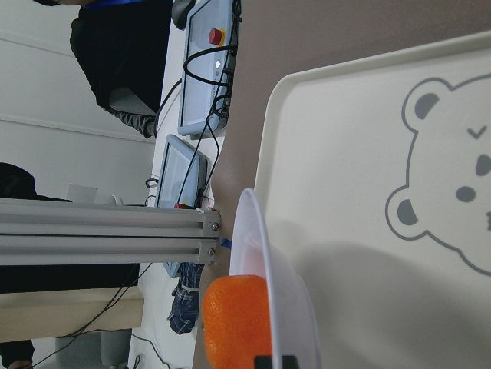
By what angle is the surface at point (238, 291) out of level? 71 deg
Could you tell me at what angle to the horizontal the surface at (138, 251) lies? 89 deg
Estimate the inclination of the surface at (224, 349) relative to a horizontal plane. 38 deg
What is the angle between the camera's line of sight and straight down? 60 deg
